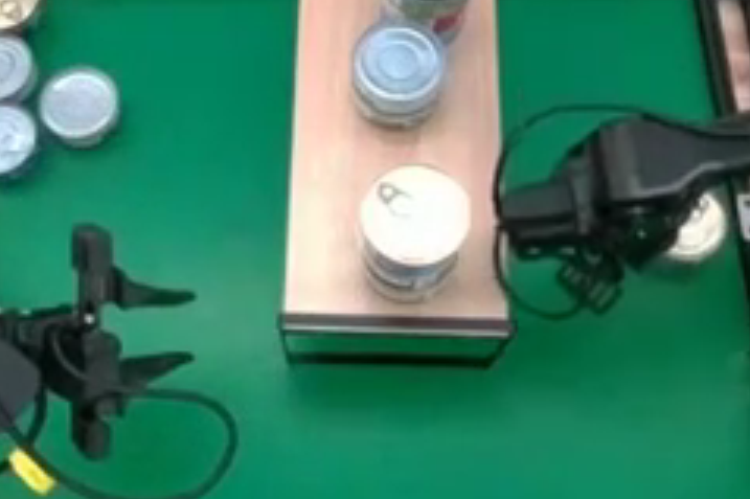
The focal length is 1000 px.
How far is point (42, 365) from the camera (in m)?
0.746
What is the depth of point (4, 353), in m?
0.667
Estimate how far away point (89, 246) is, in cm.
75.9
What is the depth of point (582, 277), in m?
0.887
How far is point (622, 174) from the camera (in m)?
0.719
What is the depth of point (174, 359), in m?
0.822
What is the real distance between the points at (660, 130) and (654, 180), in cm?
3.9
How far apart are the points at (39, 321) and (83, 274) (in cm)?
4.8
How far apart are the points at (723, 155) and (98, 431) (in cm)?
50.7
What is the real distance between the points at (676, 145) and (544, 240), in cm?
14.0
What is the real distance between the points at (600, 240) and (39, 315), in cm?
43.0
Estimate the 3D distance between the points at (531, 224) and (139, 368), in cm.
33.7
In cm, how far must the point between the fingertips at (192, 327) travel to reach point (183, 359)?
2.6
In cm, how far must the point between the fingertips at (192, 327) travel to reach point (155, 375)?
4.9
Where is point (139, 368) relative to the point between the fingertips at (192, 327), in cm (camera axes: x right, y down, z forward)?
-4.1, 2.9, -2.1
